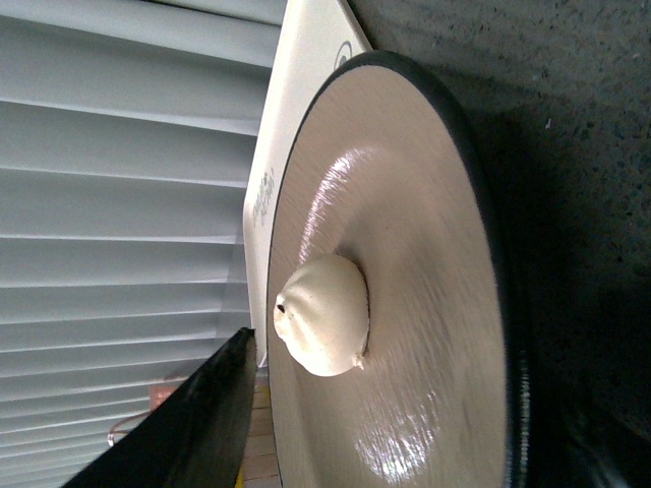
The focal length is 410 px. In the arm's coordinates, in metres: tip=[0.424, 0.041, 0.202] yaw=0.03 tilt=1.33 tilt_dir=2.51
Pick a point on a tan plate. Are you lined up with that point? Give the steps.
Tan plate: at (378, 190)
Where the gripper would land if lowered straight down: (551, 335)
Error right in the picture ≈ -0.050 m
Error up in the picture ≈ 0.054 m
Picture right, in the arm's axes = (cos(yaw), sin(yaw)) = (cos(0.03), sin(0.03)) = (1.000, 0.030)
Picture up, in the arm's axes = (-sin(yaw), cos(yaw)) = (-0.030, 1.000)
Move = error right × picture right + error up × picture up = -0.050 × (1.000, 0.030) + 0.054 × (-0.030, 1.000) = (-0.052, 0.052) m
New position = tip + move = (0.424, 0.041) + (-0.052, 0.052) = (0.372, 0.093) m
Distance to move = √((-0.052)² + 0.052²) = 0.074 m
Lined up (within 0.02 m)? 0.074 ≥ 0.02, so no
